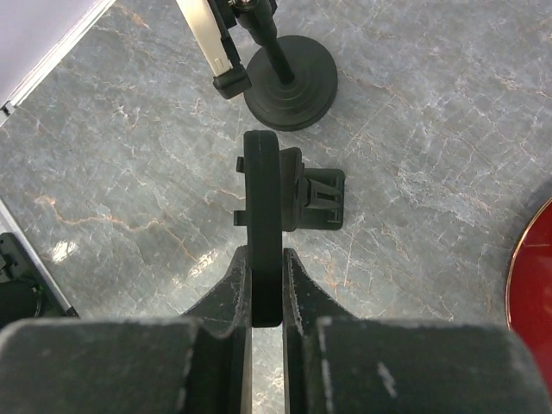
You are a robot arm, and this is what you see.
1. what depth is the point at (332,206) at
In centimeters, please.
Measured from the camera, the point at (332,206) is 35.1 cm away.
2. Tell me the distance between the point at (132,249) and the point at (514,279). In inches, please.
The 3D distance between the point at (132,249) and the point at (514,279) comes to 17.3 in.
